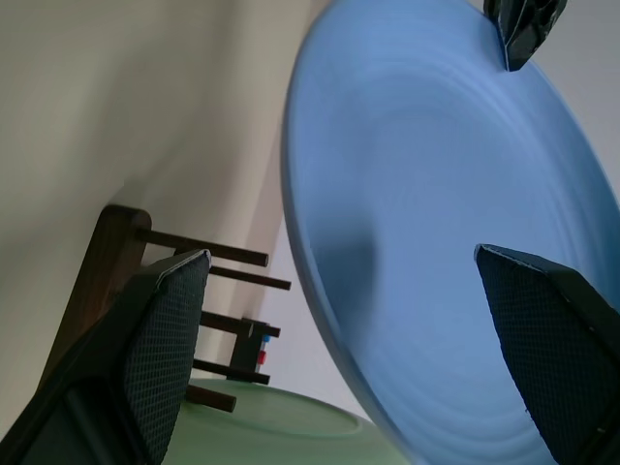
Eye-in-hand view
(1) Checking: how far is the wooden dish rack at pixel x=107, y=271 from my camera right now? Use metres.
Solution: Depth: 0.219 m.
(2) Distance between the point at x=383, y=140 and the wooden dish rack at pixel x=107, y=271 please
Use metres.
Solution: Around 0.172 m, point to point.
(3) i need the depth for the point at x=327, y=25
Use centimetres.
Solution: It's about 13.1 cm away.
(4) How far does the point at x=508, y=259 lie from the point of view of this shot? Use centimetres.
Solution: 8.8 cm, roughly.
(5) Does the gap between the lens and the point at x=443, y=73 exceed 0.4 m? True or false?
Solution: false
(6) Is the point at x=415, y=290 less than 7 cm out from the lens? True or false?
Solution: false
